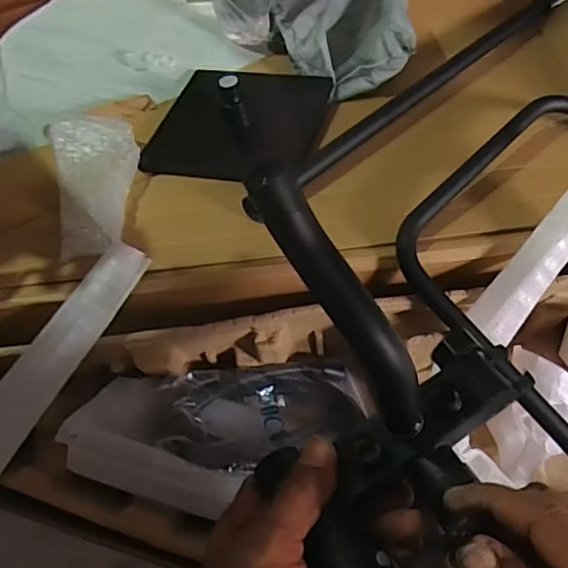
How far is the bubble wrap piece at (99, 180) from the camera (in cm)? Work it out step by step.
Edge pixels: (88, 116), (104, 254)
Actual size ≈ 15.8 cm
Size in pixels = √((104 − 88)² + (254 − 116)²) = 139 px
Focal length ≈ 560 px
Distance = focal length × actual size ÷ size in pixels = 560 × 15.8 ÷ 139 = 63.7 cm
